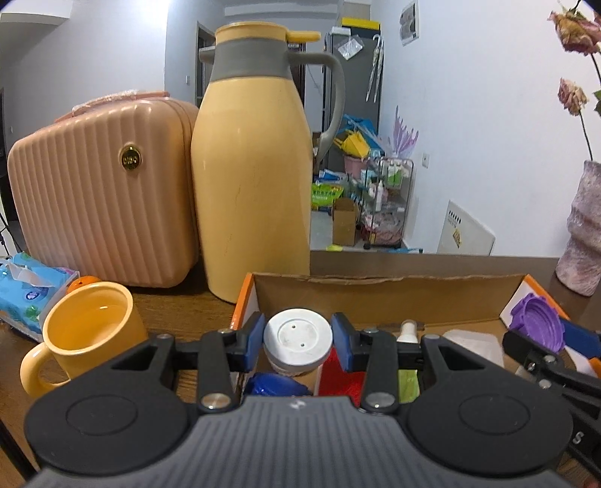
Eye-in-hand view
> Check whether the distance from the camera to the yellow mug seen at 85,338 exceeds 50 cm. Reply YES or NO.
NO
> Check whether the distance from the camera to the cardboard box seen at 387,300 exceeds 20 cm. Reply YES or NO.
YES
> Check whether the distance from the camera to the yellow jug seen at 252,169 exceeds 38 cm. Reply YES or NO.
NO
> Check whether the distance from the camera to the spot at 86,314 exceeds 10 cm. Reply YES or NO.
YES
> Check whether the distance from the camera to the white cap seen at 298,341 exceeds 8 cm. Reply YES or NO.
YES
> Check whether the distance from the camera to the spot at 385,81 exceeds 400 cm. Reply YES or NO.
NO
